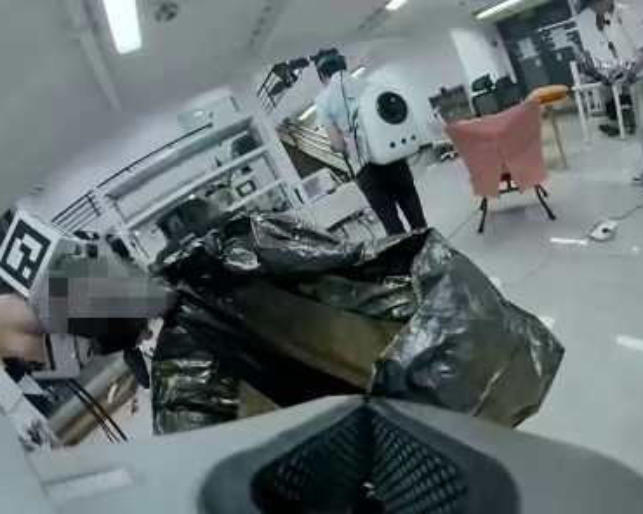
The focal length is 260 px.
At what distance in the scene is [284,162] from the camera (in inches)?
136.31

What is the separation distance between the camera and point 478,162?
145.5 centimetres

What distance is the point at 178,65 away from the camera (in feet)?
9.01

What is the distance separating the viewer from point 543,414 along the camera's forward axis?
2.074 feet

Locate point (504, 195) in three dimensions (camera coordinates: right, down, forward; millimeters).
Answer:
(1829, -657, 2249)

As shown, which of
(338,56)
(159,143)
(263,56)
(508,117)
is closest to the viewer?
(508,117)

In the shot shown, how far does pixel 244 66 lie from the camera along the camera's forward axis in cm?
326.0

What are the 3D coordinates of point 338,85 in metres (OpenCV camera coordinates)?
(0.070, -0.987, 1.383)

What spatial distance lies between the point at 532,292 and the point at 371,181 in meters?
1.15

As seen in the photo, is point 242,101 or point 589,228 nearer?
point 589,228

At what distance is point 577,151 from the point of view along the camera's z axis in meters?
2.27

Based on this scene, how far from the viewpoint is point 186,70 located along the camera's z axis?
2950mm

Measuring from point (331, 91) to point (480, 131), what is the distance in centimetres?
89.9

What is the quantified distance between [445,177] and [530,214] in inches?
90.50

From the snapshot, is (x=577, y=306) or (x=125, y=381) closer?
(x=577, y=306)

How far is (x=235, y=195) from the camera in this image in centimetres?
315.8

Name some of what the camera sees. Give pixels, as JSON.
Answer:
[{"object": "bag", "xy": [339, 311]}, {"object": "film", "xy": [471, 341]}]

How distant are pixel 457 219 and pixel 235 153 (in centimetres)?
267.8
